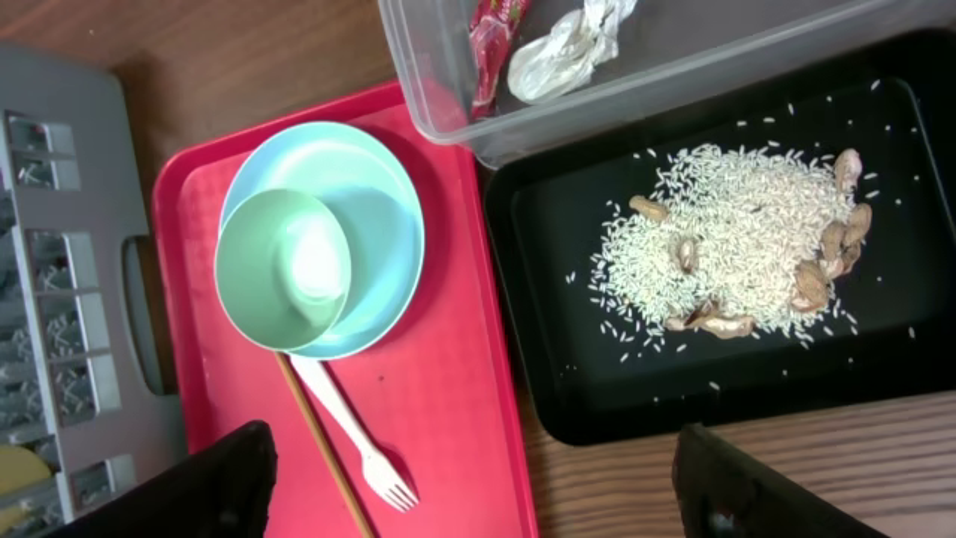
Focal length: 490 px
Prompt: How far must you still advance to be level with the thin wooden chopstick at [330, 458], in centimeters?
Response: 22.1 cm along the approach axis.

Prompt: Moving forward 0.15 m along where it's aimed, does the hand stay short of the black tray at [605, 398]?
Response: yes

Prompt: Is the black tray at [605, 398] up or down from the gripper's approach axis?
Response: In the gripper's frame, the vertical direction toward the black tray at [605, 398] is down.

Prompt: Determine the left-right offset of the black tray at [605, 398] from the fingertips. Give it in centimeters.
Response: Approximately 9.0 cm to the right.

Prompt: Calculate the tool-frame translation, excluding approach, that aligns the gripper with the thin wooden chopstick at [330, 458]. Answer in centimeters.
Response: Move 11.7 cm to the left and 23.2 cm down.

